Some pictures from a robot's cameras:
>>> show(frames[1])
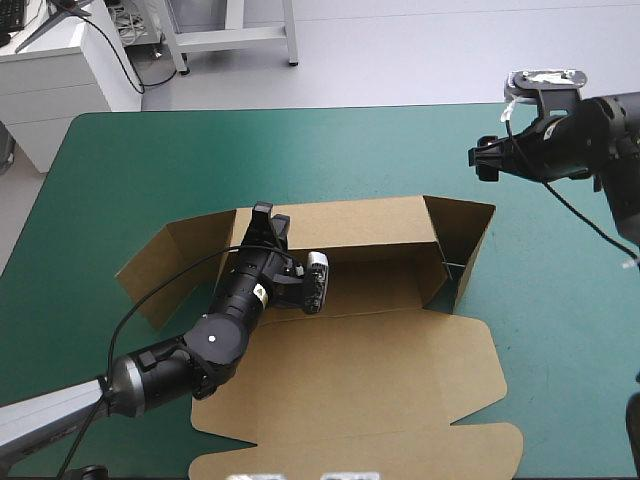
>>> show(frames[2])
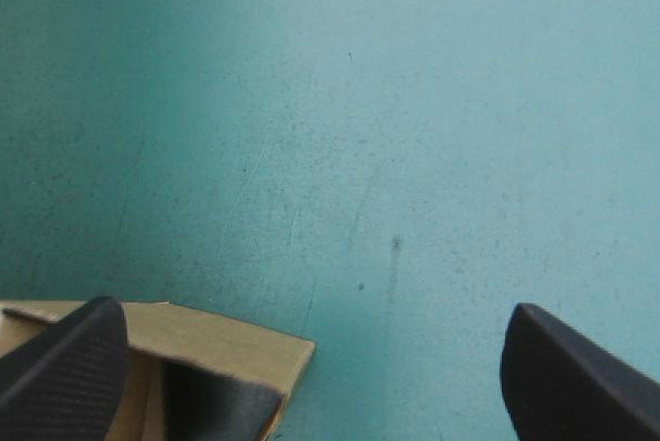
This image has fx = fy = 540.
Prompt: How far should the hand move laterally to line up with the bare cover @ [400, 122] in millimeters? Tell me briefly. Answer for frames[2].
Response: 64 mm to the right.

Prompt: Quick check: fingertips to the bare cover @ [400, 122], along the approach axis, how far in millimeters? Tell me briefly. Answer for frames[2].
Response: Roughly 288 mm ahead of the tips.

